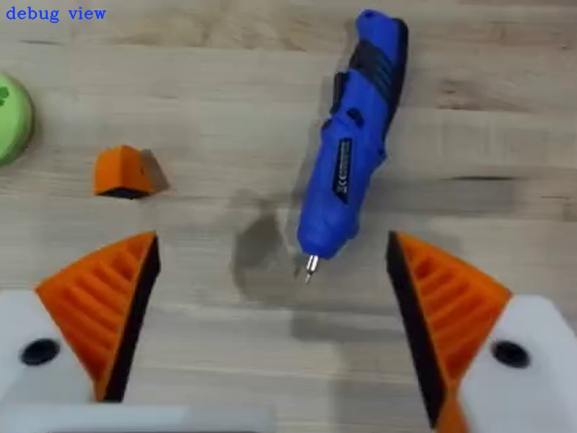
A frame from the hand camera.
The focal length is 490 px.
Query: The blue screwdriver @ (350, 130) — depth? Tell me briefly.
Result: 389 mm, roughly.
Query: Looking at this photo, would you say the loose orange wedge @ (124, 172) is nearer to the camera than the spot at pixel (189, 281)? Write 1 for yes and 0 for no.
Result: 1
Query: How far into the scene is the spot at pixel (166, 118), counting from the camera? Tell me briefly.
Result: I'd say 428 mm.
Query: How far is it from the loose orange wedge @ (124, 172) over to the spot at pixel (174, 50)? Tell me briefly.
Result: 135 mm
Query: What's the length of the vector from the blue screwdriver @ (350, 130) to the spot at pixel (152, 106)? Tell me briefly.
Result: approx 176 mm
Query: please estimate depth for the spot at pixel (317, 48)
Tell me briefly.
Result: 428 mm.
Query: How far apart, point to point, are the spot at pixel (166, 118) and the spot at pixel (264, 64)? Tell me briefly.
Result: The distance is about 99 mm.
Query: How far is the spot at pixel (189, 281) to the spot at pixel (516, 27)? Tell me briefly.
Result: I get 360 mm.
